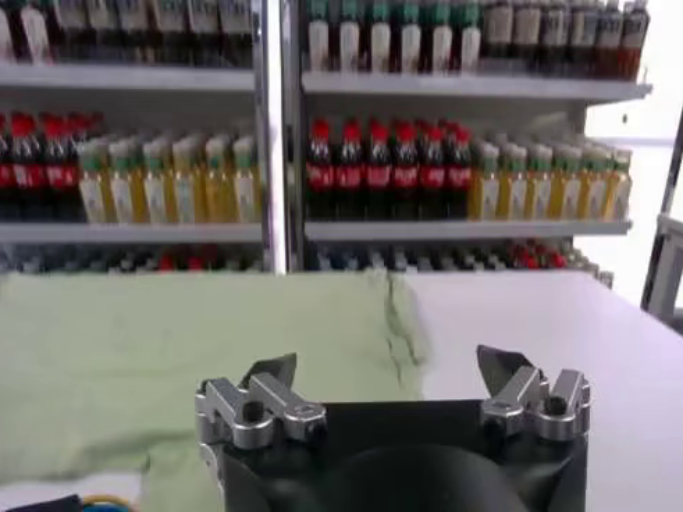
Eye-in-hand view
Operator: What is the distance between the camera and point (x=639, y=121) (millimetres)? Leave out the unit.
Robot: 1718
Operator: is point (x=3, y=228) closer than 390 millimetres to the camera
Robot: no
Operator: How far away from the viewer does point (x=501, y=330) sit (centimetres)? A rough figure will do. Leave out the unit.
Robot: 41
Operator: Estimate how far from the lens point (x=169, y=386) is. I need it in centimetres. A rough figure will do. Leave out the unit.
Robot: 34
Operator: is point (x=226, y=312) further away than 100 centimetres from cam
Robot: no
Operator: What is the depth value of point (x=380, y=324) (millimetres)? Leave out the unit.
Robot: 414
